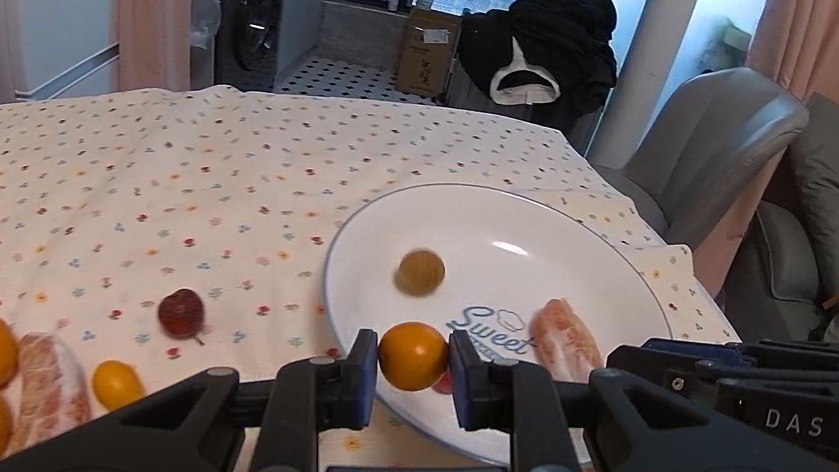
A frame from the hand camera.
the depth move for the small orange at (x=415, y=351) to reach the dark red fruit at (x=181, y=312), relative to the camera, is farther
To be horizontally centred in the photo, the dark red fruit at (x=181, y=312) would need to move right.
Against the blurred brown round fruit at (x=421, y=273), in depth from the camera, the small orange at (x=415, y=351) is closer.
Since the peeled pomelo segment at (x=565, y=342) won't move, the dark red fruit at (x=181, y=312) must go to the right in the image to meet it.
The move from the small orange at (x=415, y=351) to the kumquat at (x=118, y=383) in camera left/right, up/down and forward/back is 13.6 centimeters to the left, 3.3 centimeters down and 3.6 centimeters forward.
